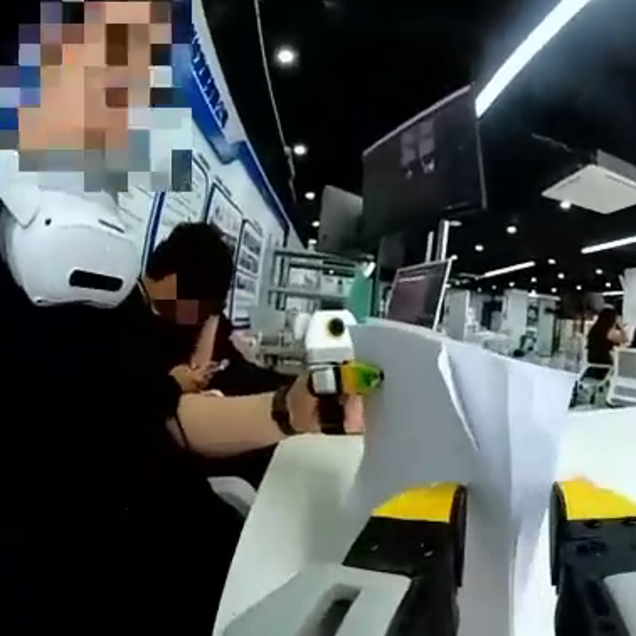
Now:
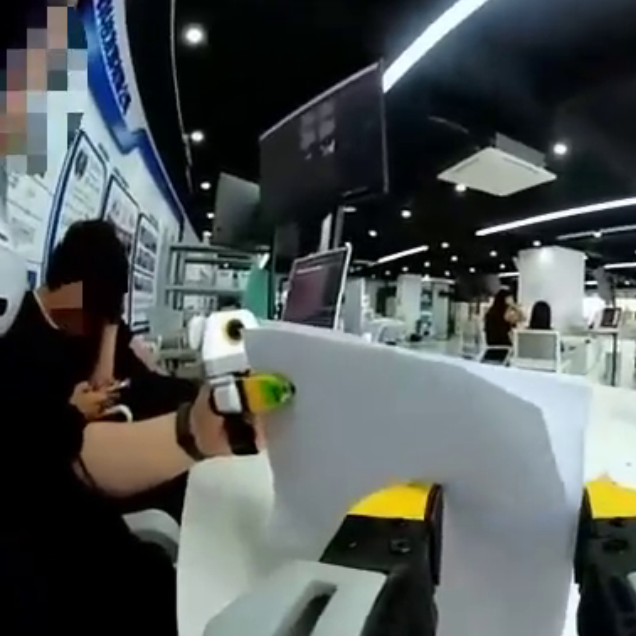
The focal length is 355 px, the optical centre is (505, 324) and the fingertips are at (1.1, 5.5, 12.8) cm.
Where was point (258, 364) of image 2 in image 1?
[356, 355]
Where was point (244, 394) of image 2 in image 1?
[340, 378]
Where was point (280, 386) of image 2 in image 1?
[371, 372]
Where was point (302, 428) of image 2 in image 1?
[387, 412]
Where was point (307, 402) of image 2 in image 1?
[390, 385]
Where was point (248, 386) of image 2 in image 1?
[343, 371]
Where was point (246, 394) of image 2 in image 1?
[341, 378]
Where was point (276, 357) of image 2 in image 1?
[369, 348]
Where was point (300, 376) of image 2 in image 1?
[387, 364]
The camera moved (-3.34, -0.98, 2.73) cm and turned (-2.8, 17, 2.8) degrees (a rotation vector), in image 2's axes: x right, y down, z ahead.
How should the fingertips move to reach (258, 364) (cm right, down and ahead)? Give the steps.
Match in image 1: (356, 355)
Lens distortion: too large to triangulate
Depth ≈ 24.9 cm
Right of the camera ≈ -21.3 cm
Down from the camera ≈ 3.4 cm
Offset = (right, down, depth) − fingertips = (-21.3, 3.4, 24.9) − (1.1, 5.5, 12.8) = (-22.4, -2.1, 12.1) cm
Between the fingers? no
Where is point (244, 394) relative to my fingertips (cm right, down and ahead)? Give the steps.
Match in image 1: (340, 378)
Lens distortion: too large to triangulate
Depth ≈ 23.5 cm
Right of the camera ≈ -22.0 cm
Down from the camera ≈ 5.9 cm
Offset = (right, down, depth) − fingertips = (-22.0, 5.9, 23.5) − (1.1, 5.5, 12.8) = (-23.1, 0.4, 10.7) cm
Between the fingers? no
